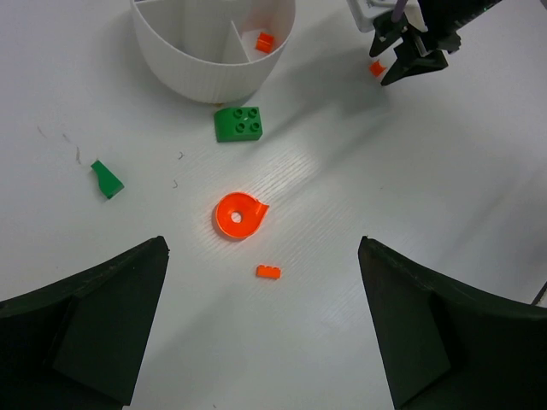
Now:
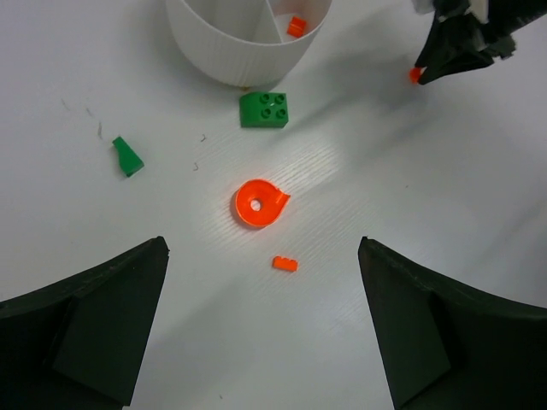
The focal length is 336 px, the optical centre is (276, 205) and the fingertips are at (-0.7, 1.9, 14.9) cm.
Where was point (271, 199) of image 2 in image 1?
[251, 210]
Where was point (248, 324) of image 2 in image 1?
[237, 333]
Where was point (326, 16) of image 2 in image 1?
[291, 30]
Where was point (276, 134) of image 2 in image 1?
[251, 146]
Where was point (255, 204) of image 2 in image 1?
[235, 216]
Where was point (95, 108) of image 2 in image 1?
[71, 133]
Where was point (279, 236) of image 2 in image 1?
[261, 245]
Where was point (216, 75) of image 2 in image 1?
[190, 95]
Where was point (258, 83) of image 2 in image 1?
[231, 99]
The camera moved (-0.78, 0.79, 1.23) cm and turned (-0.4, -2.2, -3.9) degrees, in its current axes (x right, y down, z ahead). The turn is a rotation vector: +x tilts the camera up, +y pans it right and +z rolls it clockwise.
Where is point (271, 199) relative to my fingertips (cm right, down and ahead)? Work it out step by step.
Same point in image 1: (251, 210)
Lens distortion: small
With the camera's turn undone = (251, 210) rotated by (0.4, 2.2, 3.9) degrees = (264, 206)
Parallax in x = 264 − 271 = -7 px, too small to triangulate
Depth ≈ 34.0 cm
Right of the camera = (x − centre x) × depth ÷ focal length = (271 − 276) × 34.0 ÷ 336 = -0.5 cm
Down from the camera = (y − centre y) × depth ÷ focal length = (199 − 205) × 34.0 ÷ 336 = -0.6 cm
From the fingertips = (right, down, depth) − fingertips = (-0.5, -0.6, 34.0) − (-0.7, 1.9, 14.9) = (0.2, -2.5, 19.1) cm
Is that point where the fingertips would close? no
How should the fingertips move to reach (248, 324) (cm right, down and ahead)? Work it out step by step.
Same point in image 1: (237, 333)
Lens distortion: small
With the camera's turn undone = (237, 333) rotated by (0.4, 2.2, 3.9) degrees = (242, 327)
Parallax in x = 242 − 248 = -6 px, too small to triangulate
Depth ≈ 32.4 cm
Right of the camera = (x − centre x) × depth ÷ focal length = (248 − 276) × 32.4 ÷ 336 = -2.7 cm
Down from the camera = (y − centre y) × depth ÷ focal length = (324 − 205) × 32.4 ÷ 336 = 11.5 cm
From the fingertips = (right, down, depth) − fingertips = (-2.7, 11.5, 32.4) − (-0.7, 1.9, 14.9) = (-2.0, 9.6, 17.5) cm
Is that point where the fingertips would close? no
